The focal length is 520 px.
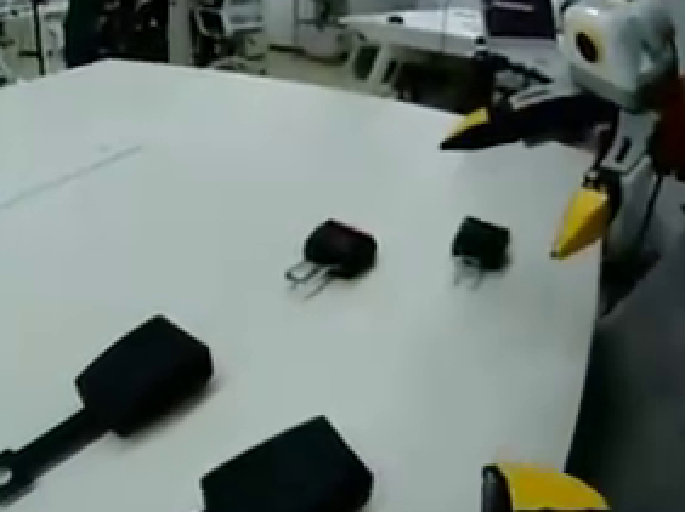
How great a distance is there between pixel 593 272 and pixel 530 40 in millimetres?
707

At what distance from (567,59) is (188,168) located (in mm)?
437

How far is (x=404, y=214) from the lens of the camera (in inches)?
20.80

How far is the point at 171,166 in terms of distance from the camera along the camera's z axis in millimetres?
590

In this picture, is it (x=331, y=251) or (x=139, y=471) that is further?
(x=331, y=251)

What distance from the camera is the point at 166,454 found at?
258 mm

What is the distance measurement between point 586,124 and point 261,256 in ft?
0.959

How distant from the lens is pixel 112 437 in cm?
26.0

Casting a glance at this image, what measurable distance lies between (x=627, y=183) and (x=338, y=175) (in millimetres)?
355

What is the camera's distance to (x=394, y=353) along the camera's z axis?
0.352m

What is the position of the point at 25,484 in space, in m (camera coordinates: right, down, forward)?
(-0.158, 0.128, 0.217)

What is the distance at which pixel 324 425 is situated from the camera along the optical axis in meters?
0.257

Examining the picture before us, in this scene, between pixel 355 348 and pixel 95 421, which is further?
pixel 355 348

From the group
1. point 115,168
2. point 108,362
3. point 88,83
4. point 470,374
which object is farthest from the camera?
point 88,83

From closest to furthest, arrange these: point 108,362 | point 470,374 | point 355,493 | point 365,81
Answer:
point 355,493, point 108,362, point 470,374, point 365,81

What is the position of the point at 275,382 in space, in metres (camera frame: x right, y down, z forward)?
(-0.040, 0.080, 0.319)

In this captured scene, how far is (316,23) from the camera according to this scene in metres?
4.841

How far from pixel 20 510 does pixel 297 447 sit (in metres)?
0.149

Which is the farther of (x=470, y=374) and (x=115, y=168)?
(x=115, y=168)

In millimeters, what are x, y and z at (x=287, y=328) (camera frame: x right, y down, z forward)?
(-38, 52, 363)

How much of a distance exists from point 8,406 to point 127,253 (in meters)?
0.190

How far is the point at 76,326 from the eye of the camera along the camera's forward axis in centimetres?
33.4

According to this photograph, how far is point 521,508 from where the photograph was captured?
0.088 metres
